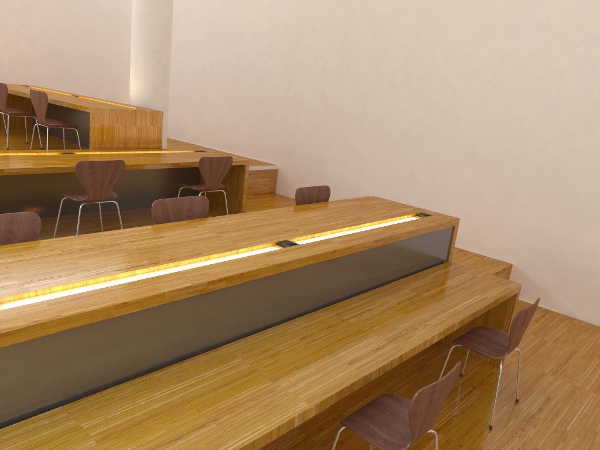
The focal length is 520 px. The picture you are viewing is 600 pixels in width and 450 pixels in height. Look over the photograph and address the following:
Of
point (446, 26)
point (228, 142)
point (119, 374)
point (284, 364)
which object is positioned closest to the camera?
point (119, 374)

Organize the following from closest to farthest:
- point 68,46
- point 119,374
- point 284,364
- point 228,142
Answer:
point 119,374 < point 284,364 < point 228,142 < point 68,46

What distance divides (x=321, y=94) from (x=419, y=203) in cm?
180

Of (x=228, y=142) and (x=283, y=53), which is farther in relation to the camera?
(x=228, y=142)

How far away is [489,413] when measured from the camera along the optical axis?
300 cm

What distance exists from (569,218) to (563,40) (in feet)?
4.99

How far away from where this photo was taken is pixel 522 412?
3.05m

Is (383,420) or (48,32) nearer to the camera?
(383,420)

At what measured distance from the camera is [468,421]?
2896 millimetres

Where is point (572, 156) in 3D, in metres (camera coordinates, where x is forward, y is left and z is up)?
(4.46, -2.34, 0.59)

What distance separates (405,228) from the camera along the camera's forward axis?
10.6 feet

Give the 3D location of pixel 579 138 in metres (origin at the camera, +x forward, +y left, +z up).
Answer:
(4.41, -2.37, 0.73)

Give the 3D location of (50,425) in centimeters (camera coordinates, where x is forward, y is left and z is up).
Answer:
(159, 76, -61)

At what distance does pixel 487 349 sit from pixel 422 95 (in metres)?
3.11

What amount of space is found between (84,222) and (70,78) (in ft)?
14.7

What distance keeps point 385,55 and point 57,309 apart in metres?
4.72

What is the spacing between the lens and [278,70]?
259 inches

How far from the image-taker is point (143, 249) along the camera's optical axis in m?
2.30

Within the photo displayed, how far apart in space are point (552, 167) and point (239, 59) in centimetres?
427

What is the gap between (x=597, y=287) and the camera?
175 inches

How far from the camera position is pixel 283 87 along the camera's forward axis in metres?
6.55

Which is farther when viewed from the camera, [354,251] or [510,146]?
[510,146]

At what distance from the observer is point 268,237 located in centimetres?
270
